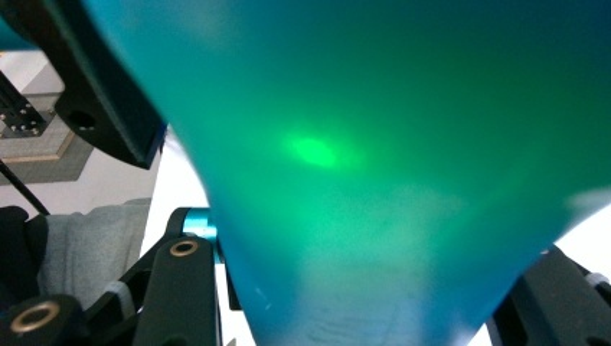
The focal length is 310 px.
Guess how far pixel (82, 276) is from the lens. 13 in
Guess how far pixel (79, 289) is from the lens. 13 in
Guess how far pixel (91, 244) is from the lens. 14 in
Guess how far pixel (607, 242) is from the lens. 10 in
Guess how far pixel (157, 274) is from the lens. 3 in
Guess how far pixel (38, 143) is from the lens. 61 in
